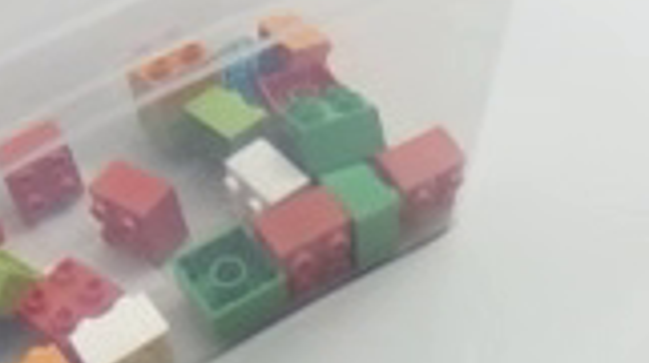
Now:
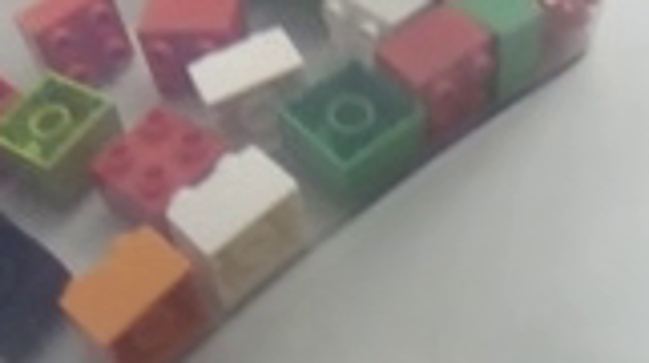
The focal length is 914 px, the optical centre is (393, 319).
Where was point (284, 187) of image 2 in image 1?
[158, 329]
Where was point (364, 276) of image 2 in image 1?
out of view
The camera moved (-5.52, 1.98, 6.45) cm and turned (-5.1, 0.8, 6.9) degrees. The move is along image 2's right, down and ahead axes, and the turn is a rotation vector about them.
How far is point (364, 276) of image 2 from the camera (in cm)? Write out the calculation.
Match in image 1: out of view, so can't triangulate
Depth ≈ 26.3 cm
